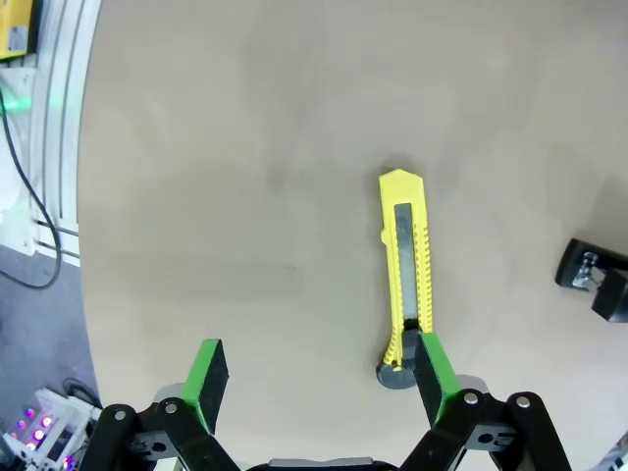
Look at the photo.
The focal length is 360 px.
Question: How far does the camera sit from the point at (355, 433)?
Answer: 0.260 metres

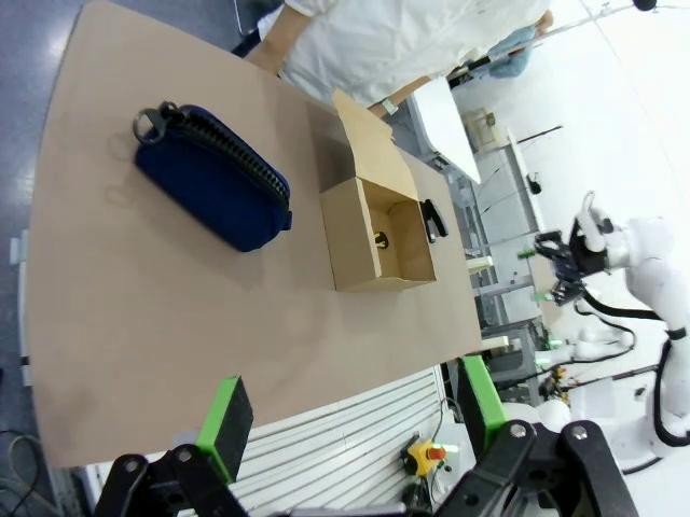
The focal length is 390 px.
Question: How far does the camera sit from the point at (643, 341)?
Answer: 2.861 metres

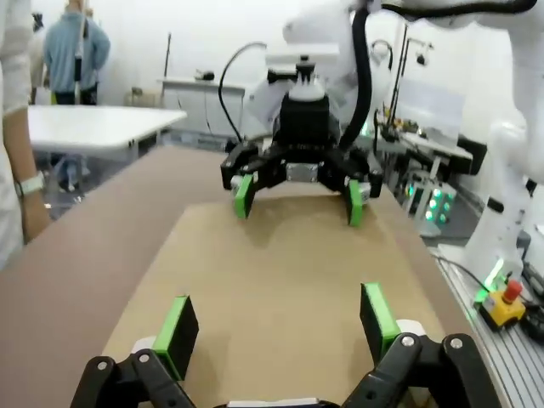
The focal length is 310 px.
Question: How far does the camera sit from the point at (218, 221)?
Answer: 0.277 metres

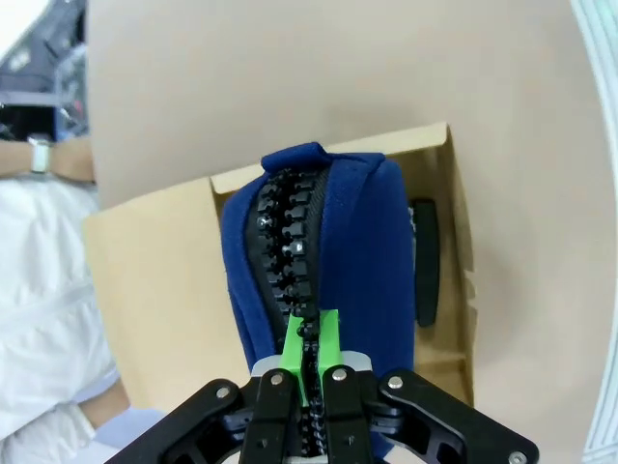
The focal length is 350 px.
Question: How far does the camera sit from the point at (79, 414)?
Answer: 0.397 metres

